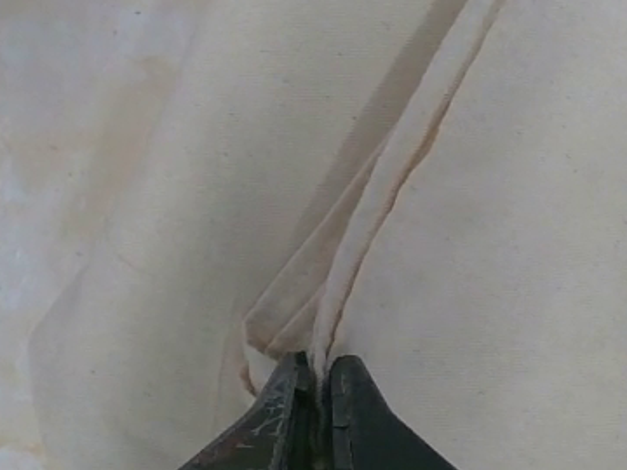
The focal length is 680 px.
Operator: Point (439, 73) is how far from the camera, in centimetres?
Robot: about 17.7 cm
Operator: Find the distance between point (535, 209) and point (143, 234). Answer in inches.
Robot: about 4.1 in
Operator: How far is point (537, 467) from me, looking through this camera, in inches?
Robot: about 7.3 in
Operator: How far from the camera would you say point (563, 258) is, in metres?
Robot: about 0.185 m
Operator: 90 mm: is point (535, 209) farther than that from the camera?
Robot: yes
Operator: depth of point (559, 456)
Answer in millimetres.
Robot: about 186 mm
